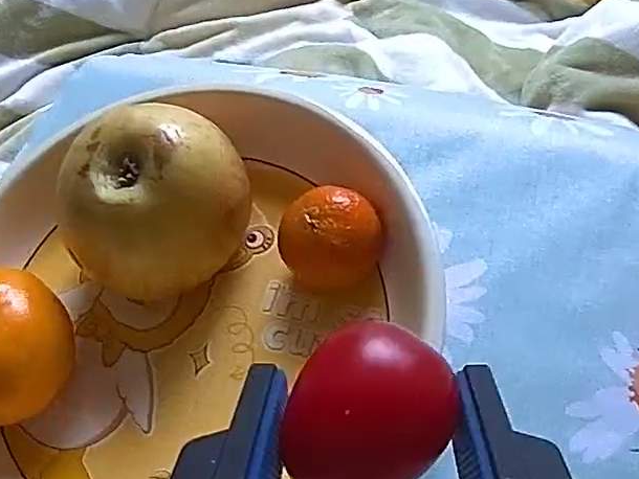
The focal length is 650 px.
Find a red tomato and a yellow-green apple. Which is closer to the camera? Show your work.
Red tomato: at (368, 412), depth ≈ 10.1 cm
Yellow-green apple: at (151, 212), depth ≈ 20.1 cm
Comparison: 10.1 < 20.1
Answer: red tomato
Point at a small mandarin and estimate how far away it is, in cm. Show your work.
Pixel: (330, 240)
Opposite edges: (320, 295), (340, 185)
Size in the image = √((340 − 320)² + (295 − 185)²) = 112 px
Actual size ≈ 3.9 cm
Distance from the camera = focal length × actual size ÷ size in the image = 650 × 3.9 ÷ 112 = 22.6 cm
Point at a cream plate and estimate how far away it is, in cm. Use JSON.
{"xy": [417, 234], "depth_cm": 21.0}
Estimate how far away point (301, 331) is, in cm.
22.8
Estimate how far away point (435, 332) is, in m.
0.19
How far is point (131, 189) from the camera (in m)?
0.20
